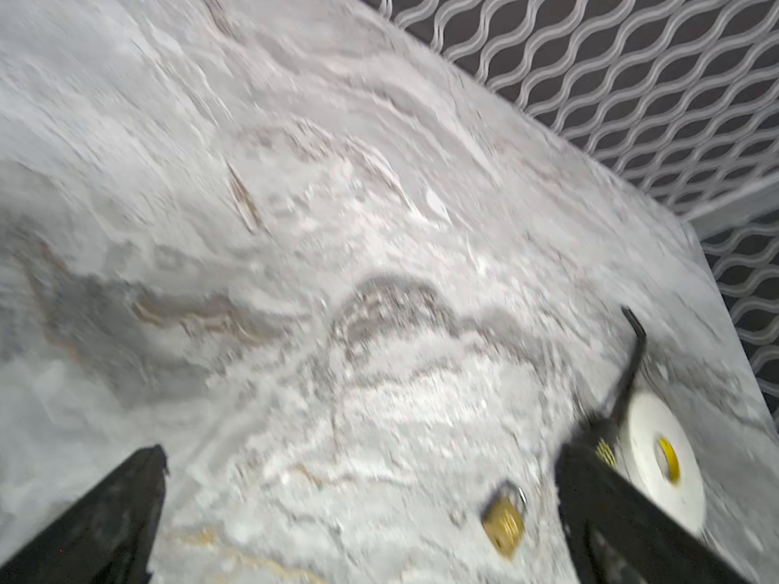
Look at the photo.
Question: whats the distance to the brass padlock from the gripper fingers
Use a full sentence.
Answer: From the end effector fingertips to the brass padlock it is 0.239 meters.

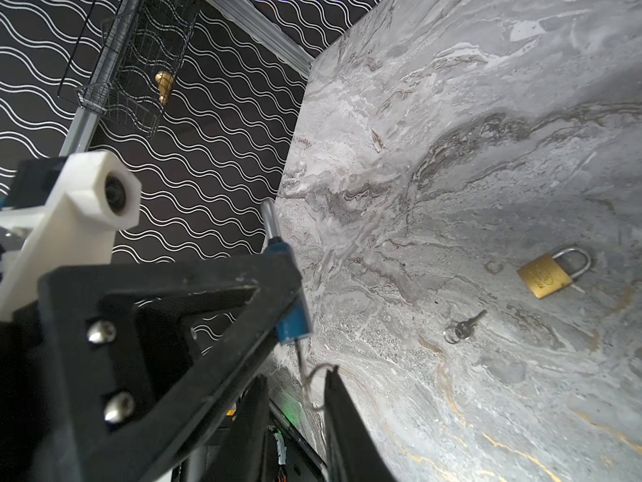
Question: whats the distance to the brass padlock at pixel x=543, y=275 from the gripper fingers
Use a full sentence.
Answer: From the end effector fingertips to the brass padlock at pixel x=543, y=275 it is 0.219 meters.

